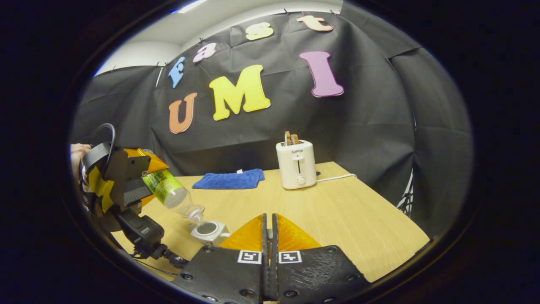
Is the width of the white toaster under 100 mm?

No.

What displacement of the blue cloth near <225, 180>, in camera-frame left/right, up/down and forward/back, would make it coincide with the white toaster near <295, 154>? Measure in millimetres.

294 mm right, 124 mm up, 200 mm back.

